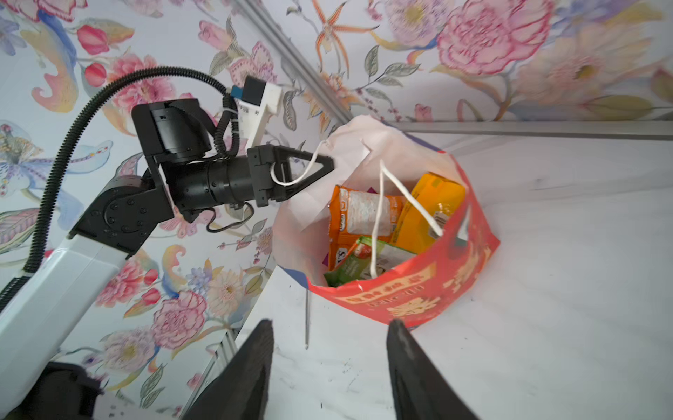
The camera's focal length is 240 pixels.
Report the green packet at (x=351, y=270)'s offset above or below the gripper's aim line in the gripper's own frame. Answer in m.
down by 0.103

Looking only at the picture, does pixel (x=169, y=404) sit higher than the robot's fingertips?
no

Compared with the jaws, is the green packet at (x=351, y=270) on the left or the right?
right

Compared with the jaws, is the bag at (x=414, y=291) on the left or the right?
right

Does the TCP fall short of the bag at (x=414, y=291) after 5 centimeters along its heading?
yes

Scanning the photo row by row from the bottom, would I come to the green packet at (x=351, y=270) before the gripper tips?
no

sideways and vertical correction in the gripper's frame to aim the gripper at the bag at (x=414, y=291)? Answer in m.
right by 0.087, then down by 0.090

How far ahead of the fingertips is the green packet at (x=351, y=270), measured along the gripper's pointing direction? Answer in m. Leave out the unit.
0.145

